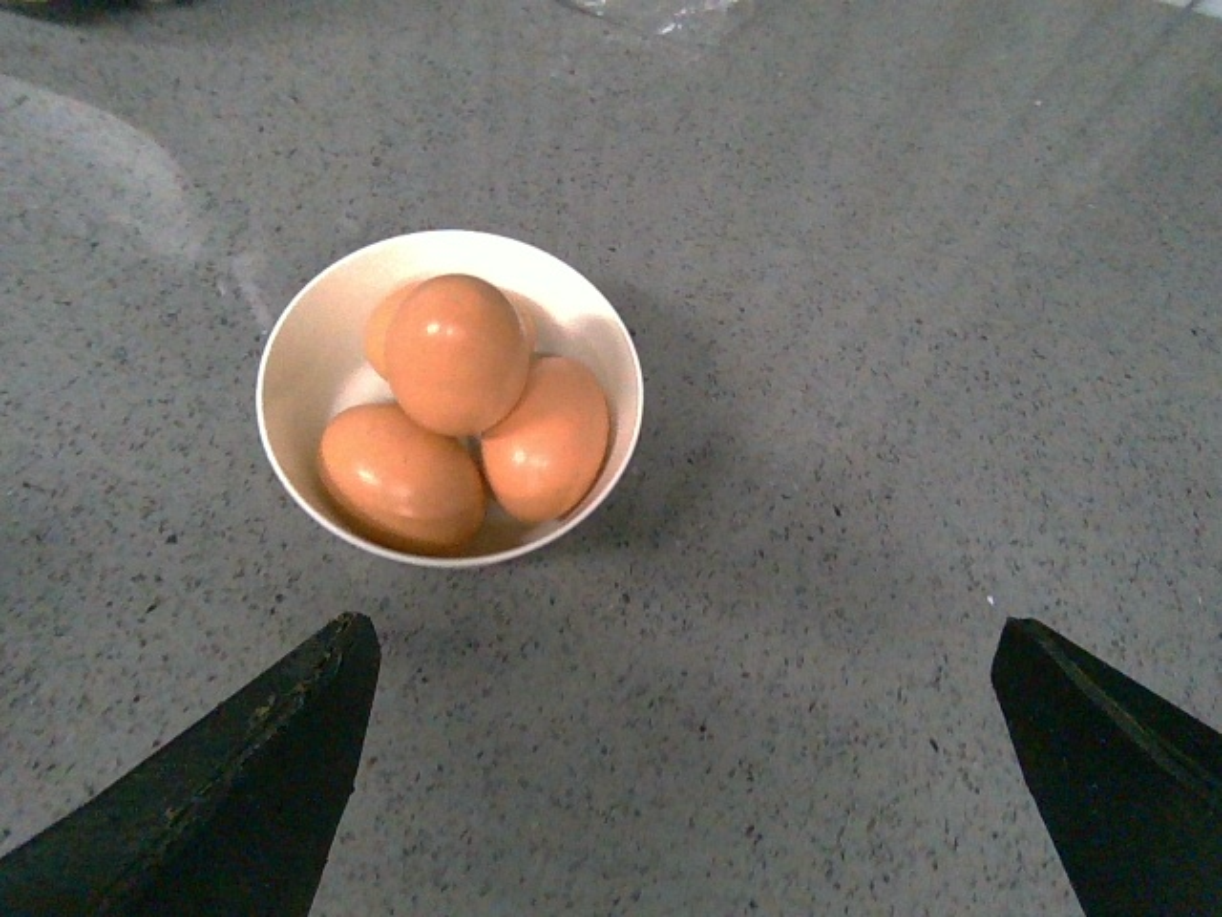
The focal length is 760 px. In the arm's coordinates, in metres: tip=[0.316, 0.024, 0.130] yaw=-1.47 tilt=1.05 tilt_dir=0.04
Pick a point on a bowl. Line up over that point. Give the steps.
Bowl: at (316, 373)
Where the gripper would land: (571, 788)
Offset right in the image ≈ -0.093 m
Offset up in the image ≈ 0.119 m
Image right, in the arm's axes = (cos(yaw), sin(yaw)) = (cos(-1.47), sin(-1.47)) = (0.101, -0.995)
Image up, in the arm's axes = (-sin(yaw), cos(yaw)) = (0.995, 0.101)
Move = offset right × image right + offset up × image up = -0.093 × (0.101, -0.995) + 0.119 × (0.995, 0.101) = (0.109, 0.105) m
Goal = tip + move = (0.316, 0.024) + (0.109, 0.105) = (0.425, 0.129) m
Distance to move = √(0.109² + 0.105²) = 0.151 m
Already lined up (within 0.02 m)? 0.151 ≥ 0.02, so no
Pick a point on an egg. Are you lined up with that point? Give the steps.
Egg: at (545, 453)
Where the gripper would land: (571, 788)
Offset right in the image ≈ -0.016 m
Offset up in the image ≈ 0.089 m
Image right, in the arm's axes = (cos(yaw), sin(yaw)) = (cos(-1.47), sin(-1.47)) = (0.101, -0.995)
Image up, in the arm's axes = (-sin(yaw), cos(yaw)) = (0.995, 0.101)
Move = offset right × image right + offset up × image up = -0.016 × (0.101, -0.995) + 0.089 × (0.995, 0.101) = (0.087, 0.025) m
Goal = tip + move = (0.316, 0.024) + (0.087, 0.025) = (0.403, 0.049) m
Distance to move = √(0.087² + 0.025²) = 0.091 m
Lined up (within 0.02 m)? 0.091 ≥ 0.02, so no
